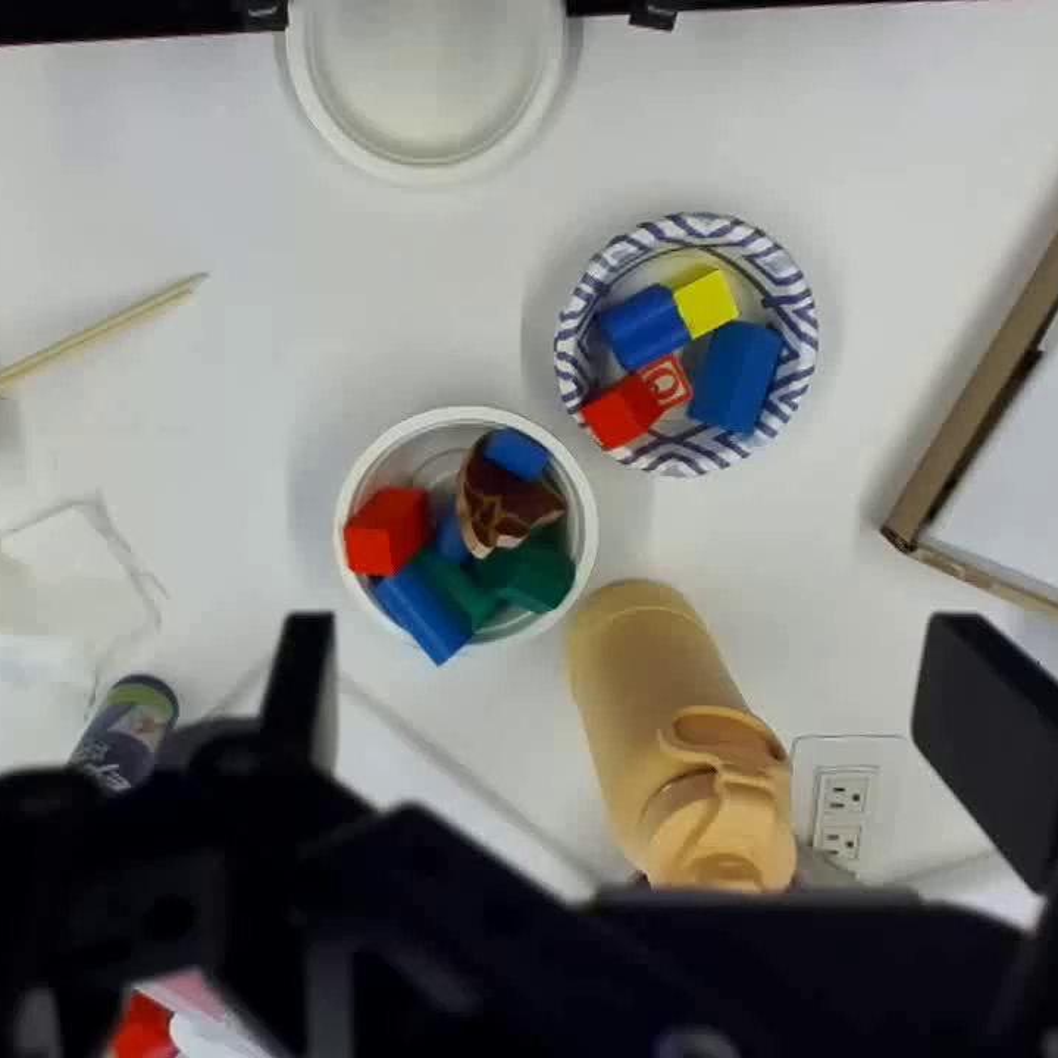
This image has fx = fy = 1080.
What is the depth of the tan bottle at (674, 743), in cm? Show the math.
Physical span: about 8.3 cm
Endpoints: (596, 766), (757, 719)
Span in the image = sqrt((757 - 596)^2 + (766 - 719)^2) = 168 px
Distance from the camera = focal length * physical span / span in the image = 1080 * 8.3 / 168 = 53.4 cm
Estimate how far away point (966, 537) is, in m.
0.663
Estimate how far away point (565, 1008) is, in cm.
7.3
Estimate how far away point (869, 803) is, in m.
0.755
